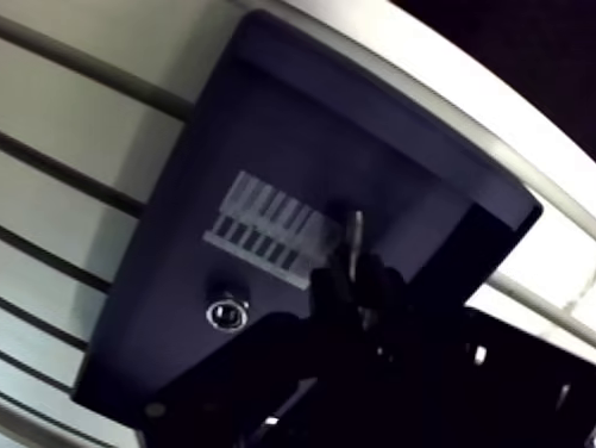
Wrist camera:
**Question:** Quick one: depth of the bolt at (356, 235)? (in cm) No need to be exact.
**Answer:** About 18 cm from the camera.

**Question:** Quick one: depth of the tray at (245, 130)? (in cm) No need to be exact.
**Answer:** About 16 cm from the camera.

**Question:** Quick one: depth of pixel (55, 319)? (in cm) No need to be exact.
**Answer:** About 22 cm from the camera.

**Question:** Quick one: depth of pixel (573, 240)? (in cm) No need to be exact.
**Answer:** About 19 cm from the camera.

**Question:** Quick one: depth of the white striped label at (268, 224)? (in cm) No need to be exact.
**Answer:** About 18 cm from the camera.

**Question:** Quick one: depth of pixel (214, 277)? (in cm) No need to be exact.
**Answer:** About 20 cm from the camera.

